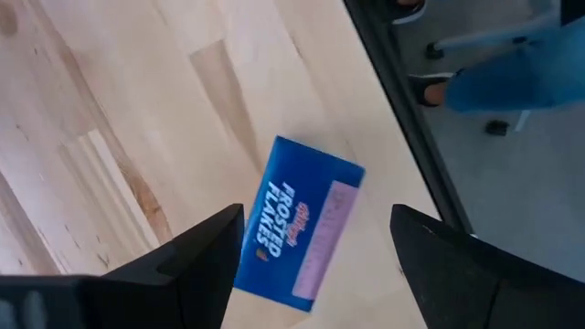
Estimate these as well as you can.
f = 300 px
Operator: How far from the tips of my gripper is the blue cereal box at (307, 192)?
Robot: 2 cm
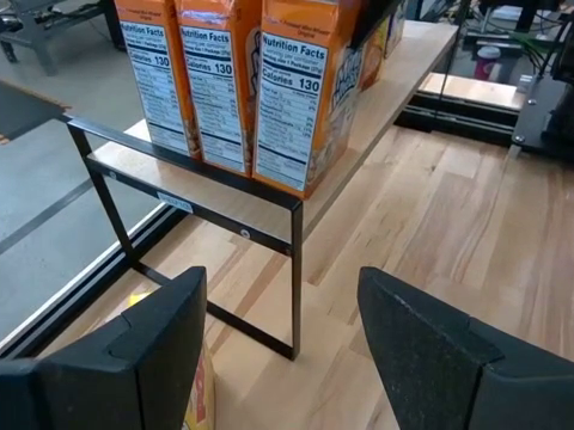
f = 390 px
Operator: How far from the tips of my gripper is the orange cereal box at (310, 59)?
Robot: 13 cm
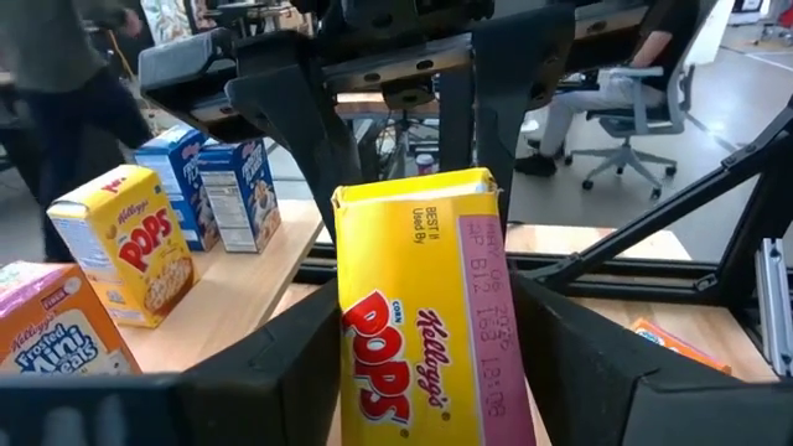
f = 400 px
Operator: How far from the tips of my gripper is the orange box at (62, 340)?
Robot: 24 cm
